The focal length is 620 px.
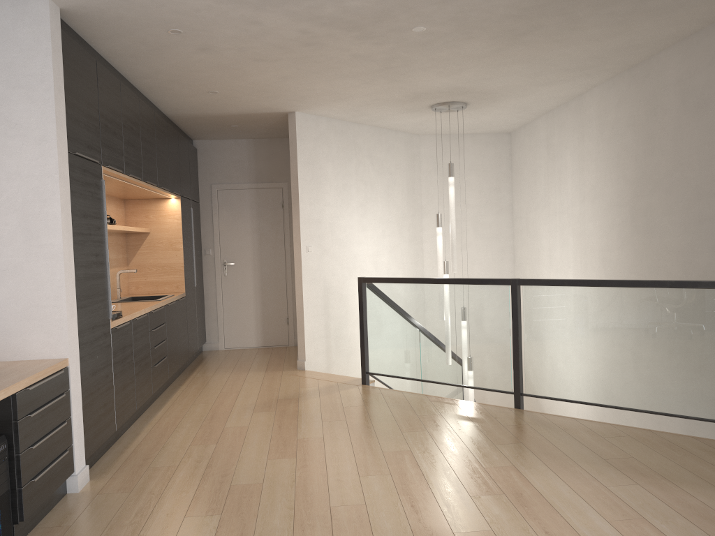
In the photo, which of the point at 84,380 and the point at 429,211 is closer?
the point at 84,380

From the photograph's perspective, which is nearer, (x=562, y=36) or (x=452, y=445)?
(x=452, y=445)

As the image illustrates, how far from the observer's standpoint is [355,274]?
7121 mm

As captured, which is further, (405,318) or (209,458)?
(405,318)

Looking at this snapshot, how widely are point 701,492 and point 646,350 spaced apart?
120cm

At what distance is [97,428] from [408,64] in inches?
135

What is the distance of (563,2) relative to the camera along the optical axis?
3.67 metres

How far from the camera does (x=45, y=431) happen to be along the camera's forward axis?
307 cm

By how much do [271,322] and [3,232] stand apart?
485cm

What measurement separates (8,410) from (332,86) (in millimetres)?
3728

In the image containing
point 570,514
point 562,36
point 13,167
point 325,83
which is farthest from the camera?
point 325,83

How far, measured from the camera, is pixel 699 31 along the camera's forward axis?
4279 mm

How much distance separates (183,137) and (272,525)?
5111 millimetres

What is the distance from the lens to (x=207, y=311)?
7.98m

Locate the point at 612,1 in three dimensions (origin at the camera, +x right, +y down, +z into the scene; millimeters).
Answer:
(1515, -1586, 3686)

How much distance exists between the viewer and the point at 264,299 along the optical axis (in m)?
8.03

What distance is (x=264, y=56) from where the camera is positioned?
451cm

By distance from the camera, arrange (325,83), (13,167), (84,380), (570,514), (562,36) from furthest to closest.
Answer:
(325,83), (562,36), (84,380), (13,167), (570,514)

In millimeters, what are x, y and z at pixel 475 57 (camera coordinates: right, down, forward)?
(903, -1606, 4723)

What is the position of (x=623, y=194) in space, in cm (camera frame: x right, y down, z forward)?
(232, -64, 538)

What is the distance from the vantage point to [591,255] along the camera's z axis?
605 cm

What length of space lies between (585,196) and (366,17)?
3.31m

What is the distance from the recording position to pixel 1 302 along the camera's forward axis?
3.36 m
